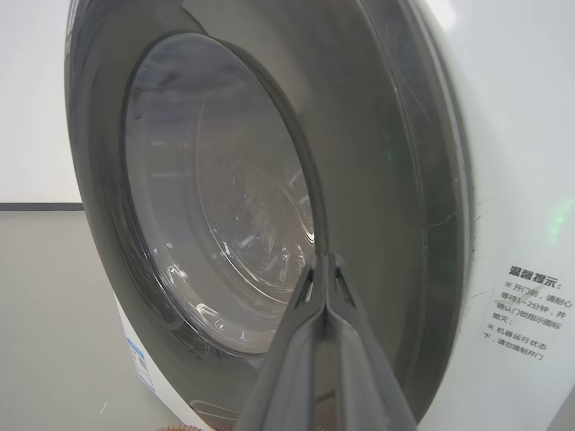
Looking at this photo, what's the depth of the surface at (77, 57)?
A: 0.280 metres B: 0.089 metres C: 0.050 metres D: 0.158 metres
A: 0.280 metres
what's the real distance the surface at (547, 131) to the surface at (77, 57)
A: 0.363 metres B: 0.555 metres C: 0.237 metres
A: 0.363 metres
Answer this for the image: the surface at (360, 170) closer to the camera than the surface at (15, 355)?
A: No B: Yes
B: Yes
